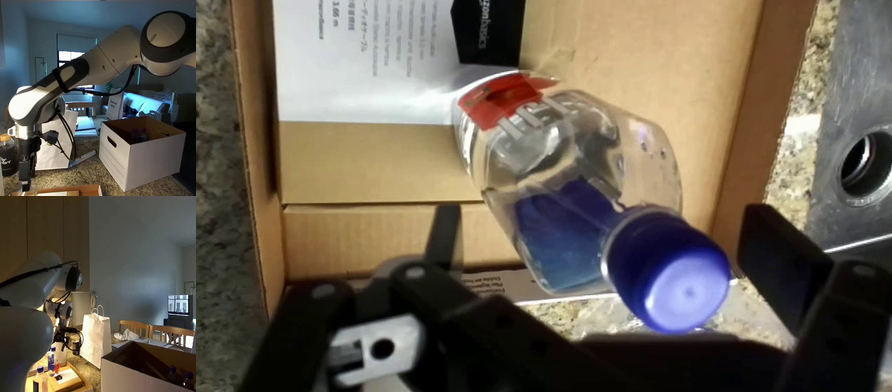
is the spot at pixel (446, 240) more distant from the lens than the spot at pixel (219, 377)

nope

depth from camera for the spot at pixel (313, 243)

310 millimeters

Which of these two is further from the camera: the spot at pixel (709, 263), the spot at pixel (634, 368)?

the spot at pixel (709, 263)

